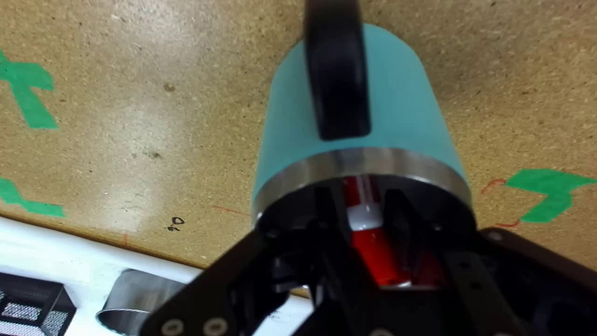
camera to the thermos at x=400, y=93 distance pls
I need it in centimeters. Somewhere near 15.0 cm.
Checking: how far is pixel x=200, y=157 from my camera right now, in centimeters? Depth: 27.0 cm.
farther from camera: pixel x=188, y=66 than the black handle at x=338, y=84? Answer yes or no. Yes
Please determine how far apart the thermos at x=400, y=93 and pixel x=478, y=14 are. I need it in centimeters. That's roughly 7.1 cm.
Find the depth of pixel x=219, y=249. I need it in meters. Pixel x=219, y=249 sits about 0.375 m away.
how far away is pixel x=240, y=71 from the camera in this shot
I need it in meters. Looks like 0.209 m.
